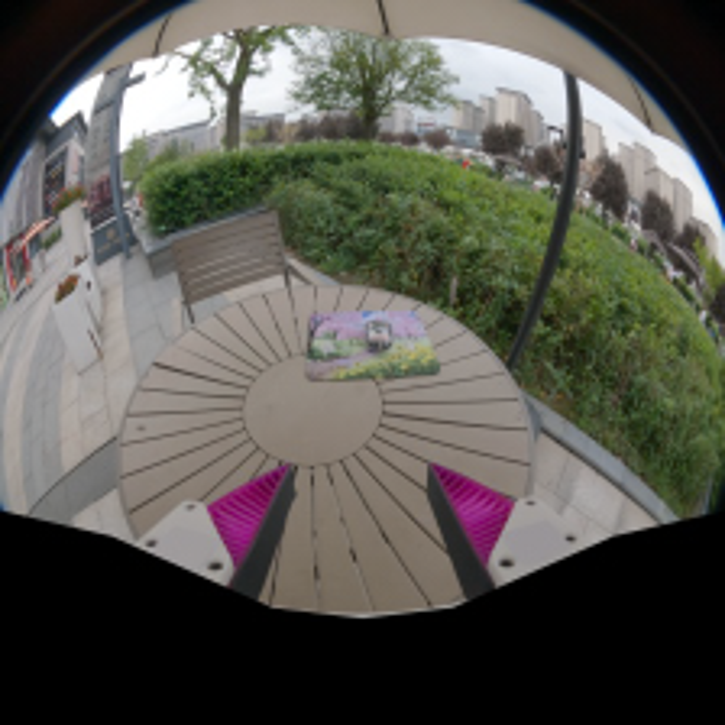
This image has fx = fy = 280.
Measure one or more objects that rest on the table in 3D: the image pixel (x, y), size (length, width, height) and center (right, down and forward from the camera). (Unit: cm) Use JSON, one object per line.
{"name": "colorful picture placemat", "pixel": [370, 344], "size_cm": [26.3, 19.9, 2.4], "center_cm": [1.9, -4.9, 61.2]}

